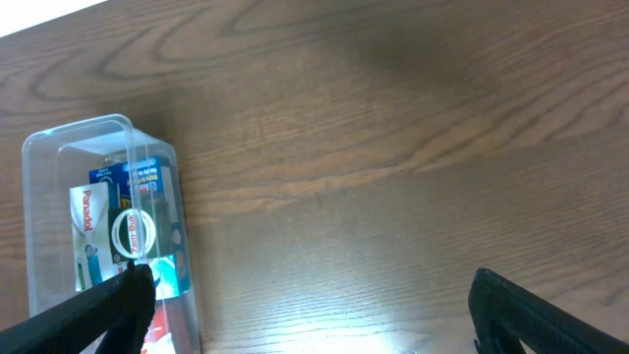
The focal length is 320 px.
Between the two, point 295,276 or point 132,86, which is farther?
point 132,86

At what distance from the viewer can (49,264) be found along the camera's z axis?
0.341 metres

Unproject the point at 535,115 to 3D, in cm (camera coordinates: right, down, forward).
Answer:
(25.2, -6.8, 35.6)

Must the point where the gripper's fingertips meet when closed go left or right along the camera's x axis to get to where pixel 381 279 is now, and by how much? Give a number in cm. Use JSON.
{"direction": "right", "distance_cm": 8.1}

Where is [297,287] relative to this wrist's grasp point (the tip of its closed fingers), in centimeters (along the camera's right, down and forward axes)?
(-1.7, 9.9, 28.5)

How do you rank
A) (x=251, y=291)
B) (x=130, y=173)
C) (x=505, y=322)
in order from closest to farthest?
(x=505, y=322) < (x=130, y=173) < (x=251, y=291)

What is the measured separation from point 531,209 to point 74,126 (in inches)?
19.90

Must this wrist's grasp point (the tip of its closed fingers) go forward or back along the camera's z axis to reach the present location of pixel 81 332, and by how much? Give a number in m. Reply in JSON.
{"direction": "back", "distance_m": 0.028}

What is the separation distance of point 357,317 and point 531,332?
0.322 meters

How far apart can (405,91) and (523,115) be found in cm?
13.3

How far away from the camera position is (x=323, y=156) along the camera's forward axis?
1.279 feet

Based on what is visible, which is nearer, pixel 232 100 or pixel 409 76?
pixel 409 76

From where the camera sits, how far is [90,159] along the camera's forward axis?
1.332ft

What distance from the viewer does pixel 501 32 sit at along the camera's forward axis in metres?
0.370

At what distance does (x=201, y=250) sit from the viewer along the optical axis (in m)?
0.403

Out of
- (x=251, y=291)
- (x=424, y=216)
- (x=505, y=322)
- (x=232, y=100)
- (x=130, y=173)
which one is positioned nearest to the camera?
(x=505, y=322)

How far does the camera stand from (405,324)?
1.171 ft

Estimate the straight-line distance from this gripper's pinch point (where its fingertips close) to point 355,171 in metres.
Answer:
0.295

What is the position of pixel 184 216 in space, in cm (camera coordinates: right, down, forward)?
(-16.4, 5.3, 41.1)

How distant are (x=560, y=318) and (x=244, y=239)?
36.1 centimetres

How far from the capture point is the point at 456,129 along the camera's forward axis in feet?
1.207

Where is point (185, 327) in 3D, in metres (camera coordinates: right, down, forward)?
(-0.150, 0.181, 0.376)

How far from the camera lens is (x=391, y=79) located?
1.264 ft

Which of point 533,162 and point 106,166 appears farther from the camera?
point 106,166

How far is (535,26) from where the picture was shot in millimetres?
365

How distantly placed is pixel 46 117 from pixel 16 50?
0.401 feet

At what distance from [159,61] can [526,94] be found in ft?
1.528
